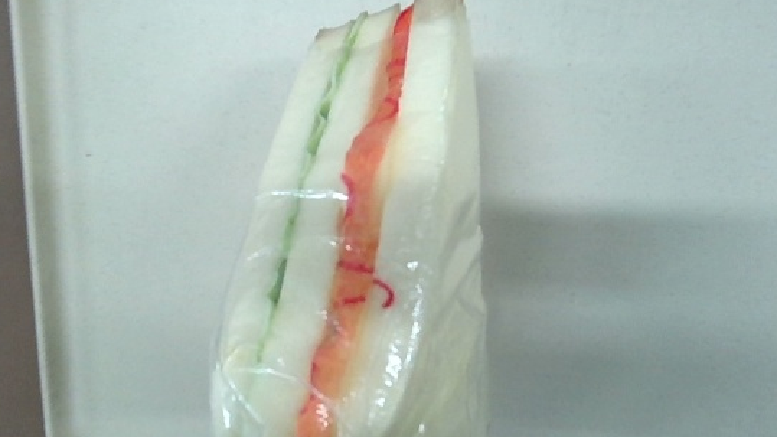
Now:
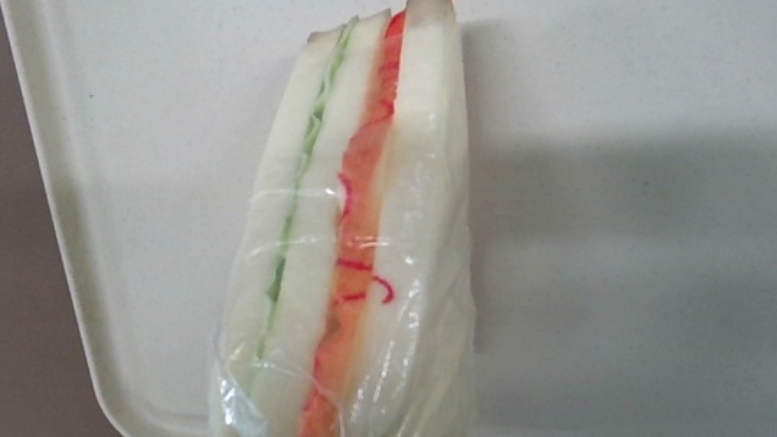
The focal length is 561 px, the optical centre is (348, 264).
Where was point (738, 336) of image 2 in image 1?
[634, 423]
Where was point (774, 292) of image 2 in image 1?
[663, 389]
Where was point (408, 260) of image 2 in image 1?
moved
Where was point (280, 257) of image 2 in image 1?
moved
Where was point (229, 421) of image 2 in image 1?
moved
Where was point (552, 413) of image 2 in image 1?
out of view
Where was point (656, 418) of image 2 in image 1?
out of view
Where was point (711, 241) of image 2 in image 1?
[619, 345]
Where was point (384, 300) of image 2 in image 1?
moved
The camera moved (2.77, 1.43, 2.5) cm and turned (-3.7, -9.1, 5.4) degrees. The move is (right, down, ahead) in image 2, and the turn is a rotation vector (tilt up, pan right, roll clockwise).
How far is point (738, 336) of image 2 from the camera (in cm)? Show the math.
Same point in image 1: (634, 423)
Lens distortion: small
Corrected for the turn = (634, 423) rotated by (3.7, 9.1, -5.4) degrees = (765, 365)
Parallax in y = 365 − 336 = 29 px
Pixels from centre = 365 − 264 = 101 px
Depth = (focal length × move down − pixels from centre × move ahead) ÷ parallax = (561 × 1.43 − 101 × 2.5) ÷ 29 = (802.23 − 252.5) ÷ 29 = 549.73 ÷ 29 = 19.0 cm
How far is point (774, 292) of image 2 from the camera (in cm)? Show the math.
Same point in image 1: (663, 389)
Lens distortion: small
Corrected for the turn = (663, 389) rotated by (3.7, 9.1, -5.4) degrees = (798, 326)
Parallax in y = 326 − 292 = 34 px
Pixels from centre = 326 − 264 = 62 px
Depth = (focal length × move down − pixels from centre × move ahead) ÷ parallax = (561 × 1.43 − 62 × 2.5) ÷ 34 = (802.23 − 155) ÷ 34 = 647.23 ÷ 34 = 19.0 cm
